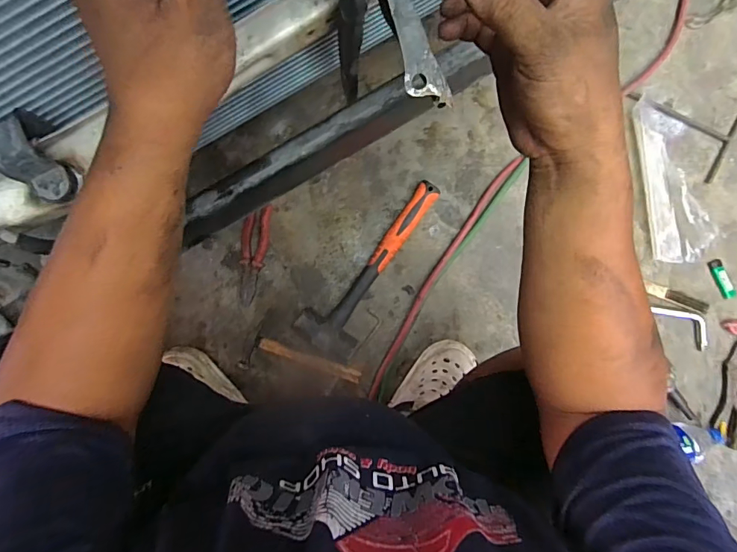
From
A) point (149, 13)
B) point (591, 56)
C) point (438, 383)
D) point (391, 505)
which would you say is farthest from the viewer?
point (438, 383)

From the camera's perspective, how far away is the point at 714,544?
264 millimetres

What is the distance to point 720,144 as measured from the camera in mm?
821

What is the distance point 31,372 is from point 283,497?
188 millimetres

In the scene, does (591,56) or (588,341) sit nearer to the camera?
(591,56)

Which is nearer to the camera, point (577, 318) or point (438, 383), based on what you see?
point (577, 318)

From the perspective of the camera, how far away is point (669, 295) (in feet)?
2.75

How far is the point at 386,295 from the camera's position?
0.86 m

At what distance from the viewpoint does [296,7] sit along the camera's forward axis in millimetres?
359

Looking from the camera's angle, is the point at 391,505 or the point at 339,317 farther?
the point at 339,317

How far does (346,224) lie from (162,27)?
2.128ft

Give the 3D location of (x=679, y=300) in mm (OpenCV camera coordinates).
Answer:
(599, 47, 836)

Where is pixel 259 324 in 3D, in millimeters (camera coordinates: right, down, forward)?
(-216, 97, 862)

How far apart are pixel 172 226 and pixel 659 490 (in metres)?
0.37

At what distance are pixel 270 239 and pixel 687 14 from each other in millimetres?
896

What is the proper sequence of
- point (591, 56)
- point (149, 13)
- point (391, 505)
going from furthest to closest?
point (391, 505)
point (591, 56)
point (149, 13)

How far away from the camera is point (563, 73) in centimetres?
24.1

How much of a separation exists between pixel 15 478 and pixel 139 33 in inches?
9.77

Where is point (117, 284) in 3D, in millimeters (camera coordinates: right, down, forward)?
(-160, 5, 276)

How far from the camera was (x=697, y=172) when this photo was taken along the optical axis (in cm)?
82.3

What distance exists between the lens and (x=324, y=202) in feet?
2.80

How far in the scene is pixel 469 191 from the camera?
859 millimetres

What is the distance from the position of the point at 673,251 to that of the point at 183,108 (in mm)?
920
